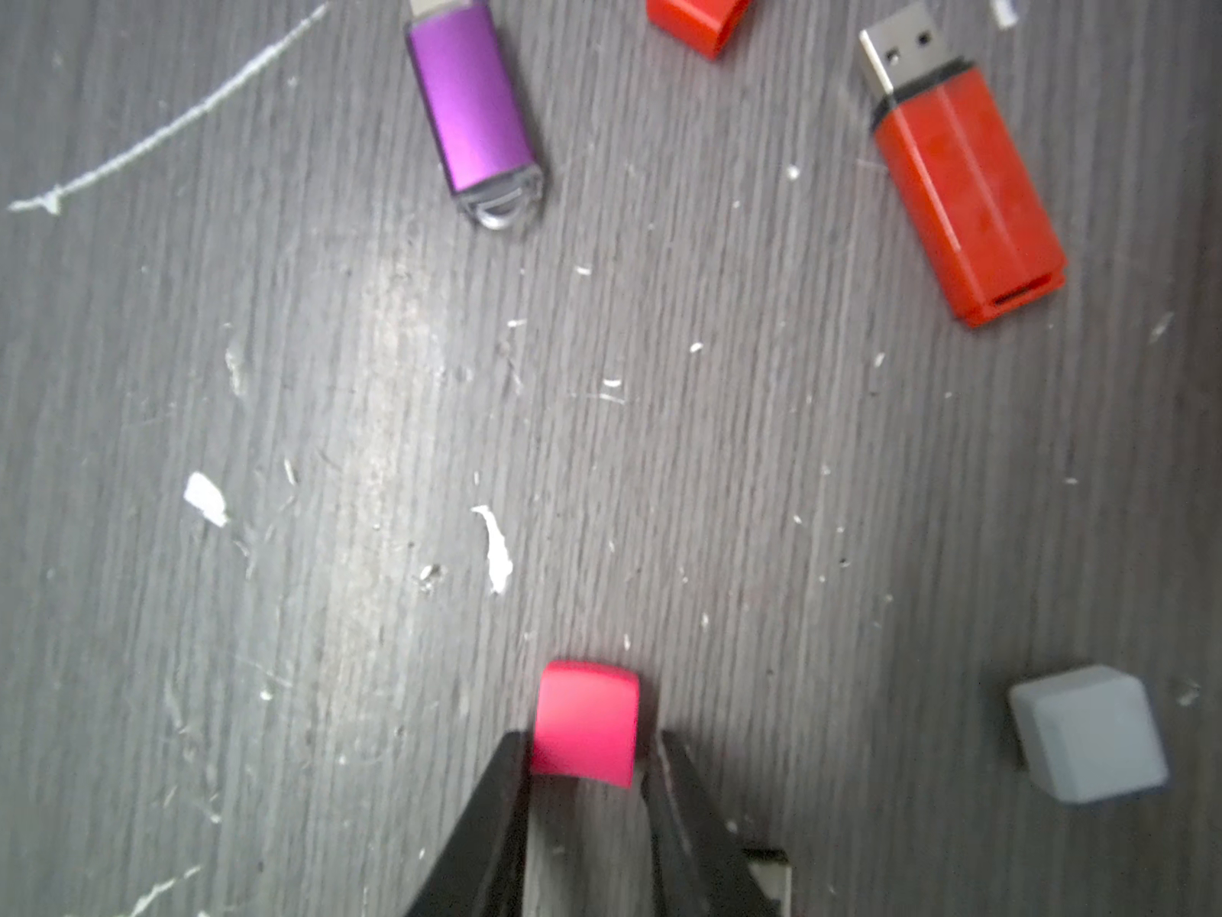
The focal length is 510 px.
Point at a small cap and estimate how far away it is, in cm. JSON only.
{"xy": [585, 708], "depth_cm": 8.8}
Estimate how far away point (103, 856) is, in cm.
10.3
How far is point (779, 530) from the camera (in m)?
0.095
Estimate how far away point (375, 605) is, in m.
0.100
